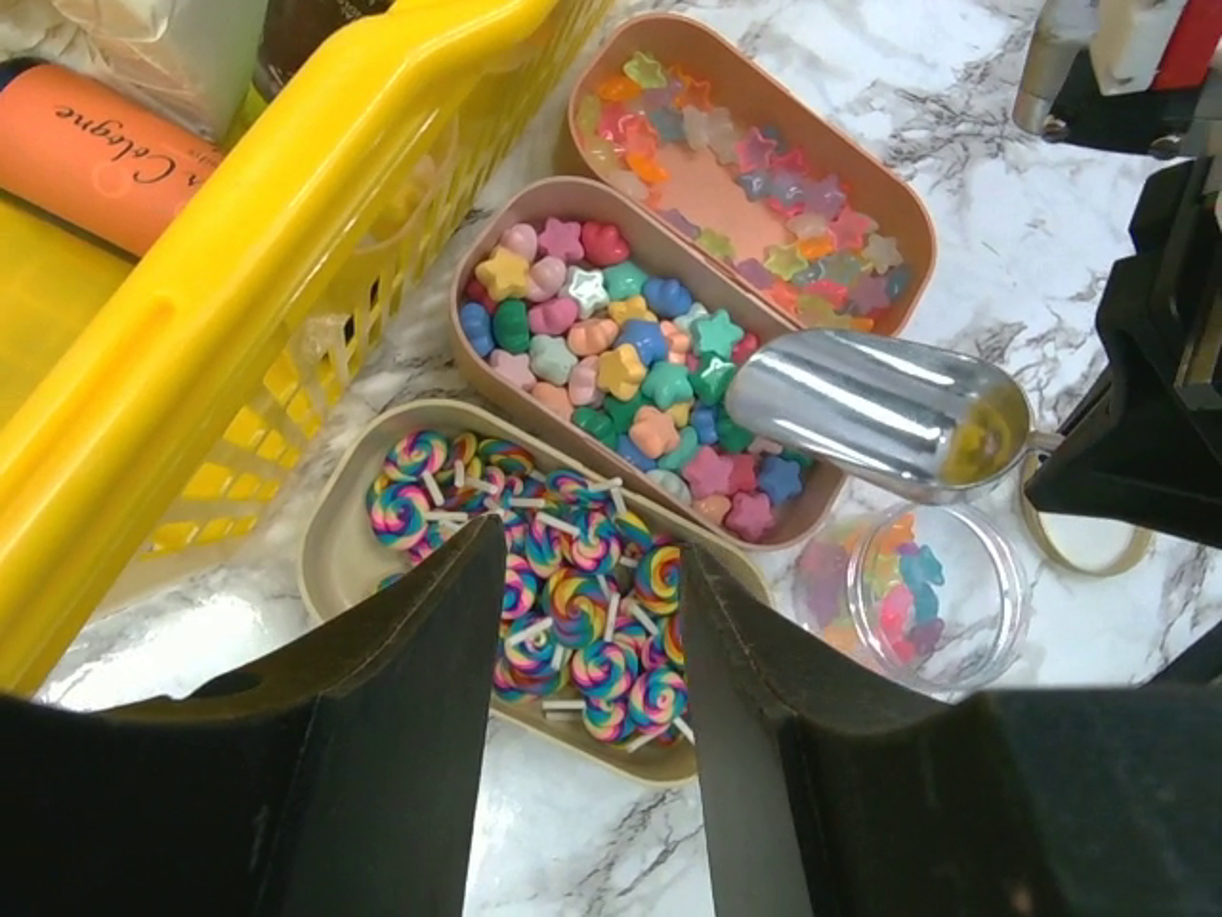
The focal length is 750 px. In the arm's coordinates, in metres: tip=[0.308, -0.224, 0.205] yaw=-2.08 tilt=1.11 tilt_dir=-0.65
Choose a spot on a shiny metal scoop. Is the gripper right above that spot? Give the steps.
Shiny metal scoop: pixel (927, 421)
Where the gripper would land: (485, 600)
Error right in the image ≈ 0.144 m
Error up in the image ≈ 0.060 m
Image right, in the arm's axes = (cos(yaw), sin(yaw)) = (cos(-2.08), sin(-2.08)) = (-0.487, -0.873)
Image up, in the arm's axes = (-sin(yaw), cos(yaw)) = (0.873, -0.487)
Move = error right × image right + error up × image up = 0.144 × (-0.487, -0.873) + 0.060 × (0.873, -0.487) = (-0.018, -0.155) m
Goal = tip + move = (0.308, -0.224) + (-0.018, -0.155) = (0.290, -0.379) m
Distance to move = √((-0.018)² + (-0.155)²) = 0.156 m
Lined up (within 0.02 m)? 0.156 ≥ 0.02, so no
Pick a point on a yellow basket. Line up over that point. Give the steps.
Yellow basket: pixel (172, 383)
Where the gripper would land: (485, 600)
Error right in the image ≈ -0.060 m
Error up in the image ≈ 0.013 m
Image right, in the arm's axes = (cos(yaw), sin(yaw)) = (cos(-2.08), sin(-2.08)) = (-0.487, -0.873)
Image up, in the arm's axes = (-sin(yaw), cos(yaw)) = (0.873, -0.487)
Move = error right × image right + error up × image up = -0.060 × (-0.487, -0.873) + 0.013 × (0.873, -0.487) = (0.041, 0.046) m
Goal = tip + move = (0.308, -0.224) + (0.041, 0.046) = (0.349, -0.178) m
Distance to move = √(0.041² + 0.046²) = 0.062 m
Already lined up (within 0.02 m)? 0.062 ≥ 0.02, so no
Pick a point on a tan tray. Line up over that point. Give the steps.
Tan tray: pixel (340, 568)
Where the gripper would land: (485, 600)
Error right in the image ≈ -0.060 m
Error up in the image ≈ 0.013 m
Image right, in the arm's axes = (cos(yaw), sin(yaw)) = (cos(-2.08), sin(-2.08)) = (-0.487, -0.873)
Image up, in the arm's axes = (-sin(yaw), cos(yaw)) = (0.873, -0.487)
Move = error right × image right + error up × image up = -0.060 × (-0.487, -0.873) + 0.013 × (0.873, -0.487) = (0.041, 0.046) m
Goal = tip + move = (0.308, -0.224) + (0.041, 0.046) = (0.349, -0.178) m
Distance to move = √(0.041² + 0.046²) = 0.062 m
Already lined up (within 0.02 m)? 0.062 ≥ 0.02, so no
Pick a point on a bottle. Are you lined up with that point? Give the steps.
Bottle: pixel (90, 157)
Where the gripper would land: (485, 600)
Error right in the image ≈ -0.146 m
Error up in the image ≈ 0.145 m
Image right, in the arm's axes = (cos(yaw), sin(yaw)) = (cos(-2.08), sin(-2.08)) = (-0.487, -0.873)
Image up, in the arm's axes = (-sin(yaw), cos(yaw)) = (0.873, -0.487)
Move = error right × image right + error up × image up = -0.146 × (-0.487, -0.873) + 0.145 × (0.873, -0.487) = (0.198, 0.057) m
Goal = tip + move = (0.308, -0.224) + (0.198, 0.057) = (0.506, -0.167) m
Distance to move = √(0.198² + 0.057²) = 0.206 m
Lined up (within 0.02 m)? 0.206 ≥ 0.02, so no
